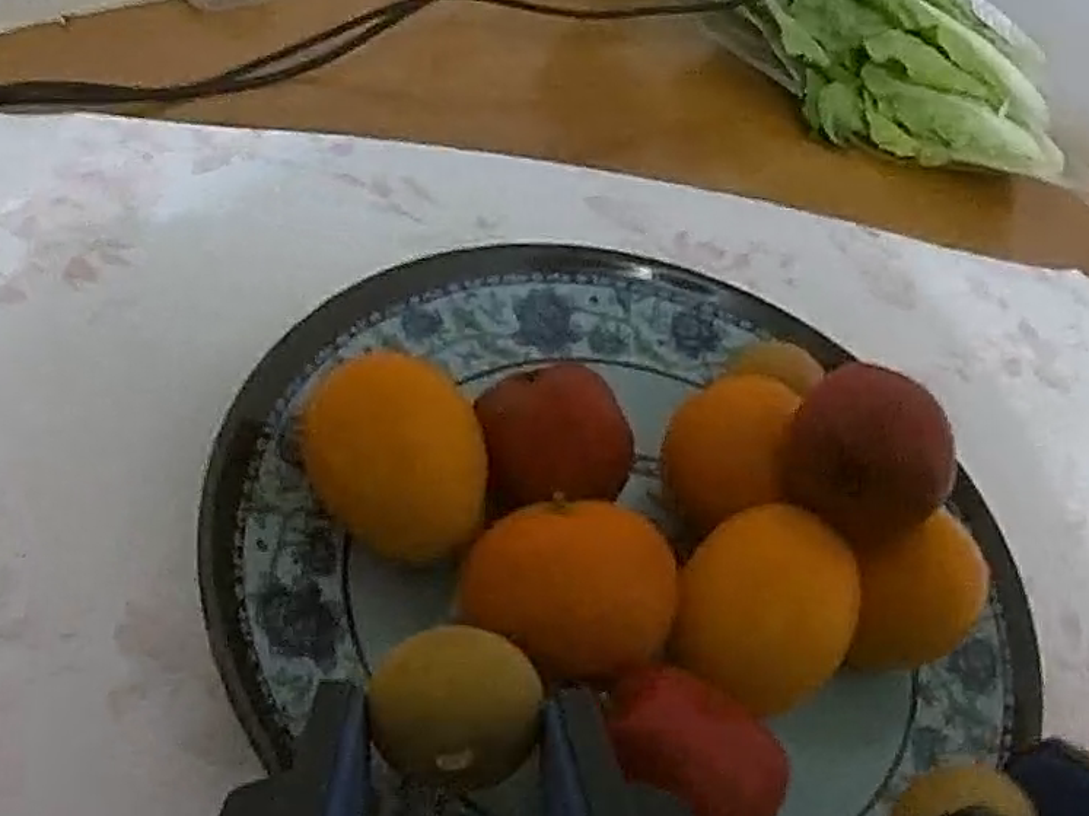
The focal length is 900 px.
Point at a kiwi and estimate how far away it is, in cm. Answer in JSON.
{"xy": [454, 694], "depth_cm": 11.6}
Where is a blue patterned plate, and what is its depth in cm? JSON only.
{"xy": [301, 602], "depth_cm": 15.2}
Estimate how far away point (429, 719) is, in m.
0.115
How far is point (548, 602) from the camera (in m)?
0.136
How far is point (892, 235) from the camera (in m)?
0.310
